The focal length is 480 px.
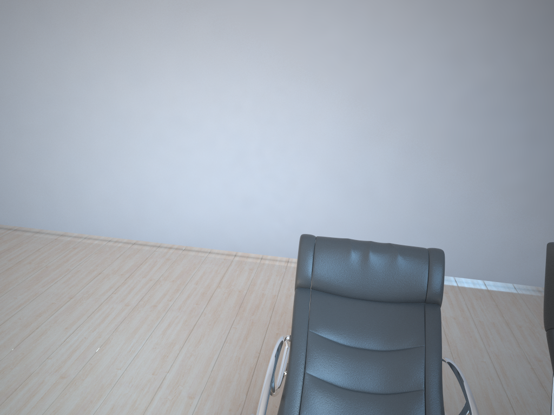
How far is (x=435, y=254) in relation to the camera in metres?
2.38

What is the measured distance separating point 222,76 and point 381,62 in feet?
4.26

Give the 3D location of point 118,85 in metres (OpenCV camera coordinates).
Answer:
(-1.38, -1.06, 4.16)

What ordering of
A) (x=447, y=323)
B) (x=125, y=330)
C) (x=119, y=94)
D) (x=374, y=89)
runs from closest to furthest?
1. (x=125, y=330)
2. (x=447, y=323)
3. (x=374, y=89)
4. (x=119, y=94)

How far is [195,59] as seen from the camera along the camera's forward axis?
3994 mm

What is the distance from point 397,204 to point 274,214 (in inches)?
42.7

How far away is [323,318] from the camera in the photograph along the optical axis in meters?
2.30

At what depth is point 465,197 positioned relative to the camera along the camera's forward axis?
13.1ft

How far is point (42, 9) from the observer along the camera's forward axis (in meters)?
4.06

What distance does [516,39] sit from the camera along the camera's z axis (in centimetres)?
359

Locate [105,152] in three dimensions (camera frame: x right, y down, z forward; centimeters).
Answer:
(-157, -50, 437)

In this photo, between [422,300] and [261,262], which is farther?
[261,262]

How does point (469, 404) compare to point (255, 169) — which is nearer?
point (469, 404)

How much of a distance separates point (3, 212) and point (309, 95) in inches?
127

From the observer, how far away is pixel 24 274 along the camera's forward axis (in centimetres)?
390

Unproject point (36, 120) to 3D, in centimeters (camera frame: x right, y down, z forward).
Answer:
(-219, -79, 438)

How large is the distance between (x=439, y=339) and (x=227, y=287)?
2060 millimetres

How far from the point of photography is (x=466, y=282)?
167 inches

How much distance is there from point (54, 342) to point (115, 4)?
2696 millimetres

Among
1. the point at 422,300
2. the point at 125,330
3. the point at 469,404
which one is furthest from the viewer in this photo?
the point at 125,330

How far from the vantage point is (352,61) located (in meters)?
3.81

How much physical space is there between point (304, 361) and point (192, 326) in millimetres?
1394

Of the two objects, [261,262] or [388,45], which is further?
[261,262]
